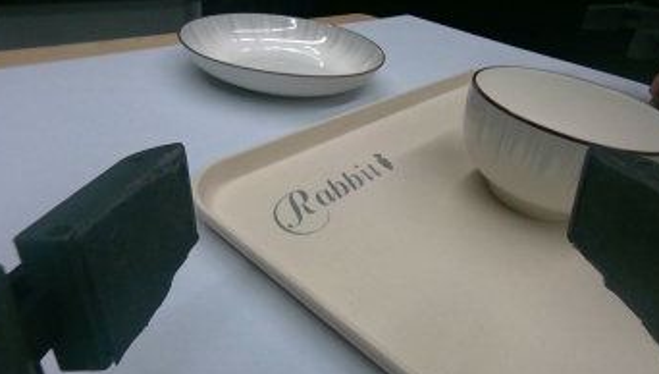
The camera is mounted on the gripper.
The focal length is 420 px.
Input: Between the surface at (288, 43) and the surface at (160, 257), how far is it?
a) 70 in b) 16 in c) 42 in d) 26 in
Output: b) 16 in
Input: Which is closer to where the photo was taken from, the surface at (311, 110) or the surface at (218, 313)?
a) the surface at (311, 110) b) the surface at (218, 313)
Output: b) the surface at (218, 313)
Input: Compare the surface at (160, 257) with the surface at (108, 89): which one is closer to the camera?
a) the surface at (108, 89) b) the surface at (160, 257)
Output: b) the surface at (160, 257)
